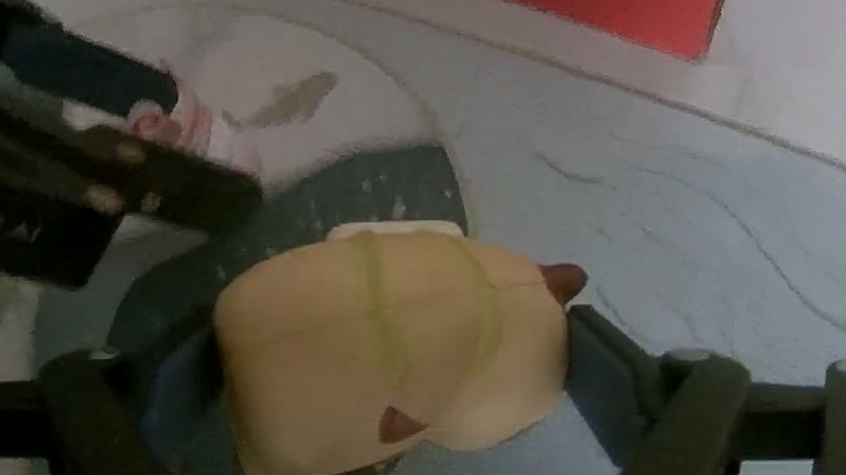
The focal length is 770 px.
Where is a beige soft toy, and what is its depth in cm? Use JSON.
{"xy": [372, 344], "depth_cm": 11.8}
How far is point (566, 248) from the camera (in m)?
0.236
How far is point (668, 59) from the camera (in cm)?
28.7
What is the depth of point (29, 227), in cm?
12.2
